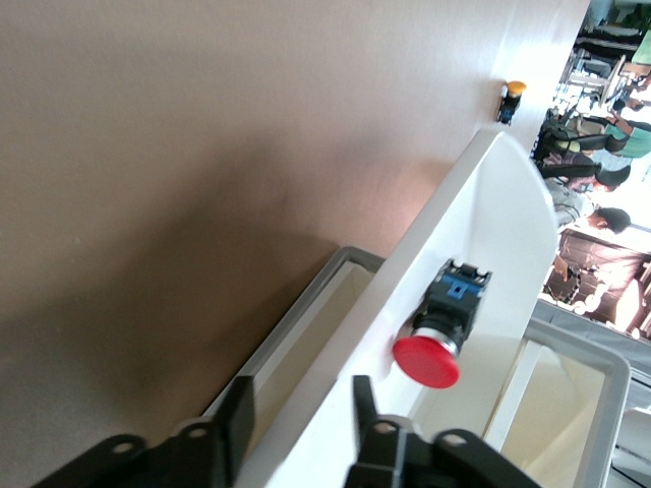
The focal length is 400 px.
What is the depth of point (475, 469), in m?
0.095
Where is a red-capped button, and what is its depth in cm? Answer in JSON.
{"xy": [428, 363], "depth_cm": 22.5}
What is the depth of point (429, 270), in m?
0.234
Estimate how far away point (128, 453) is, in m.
0.105
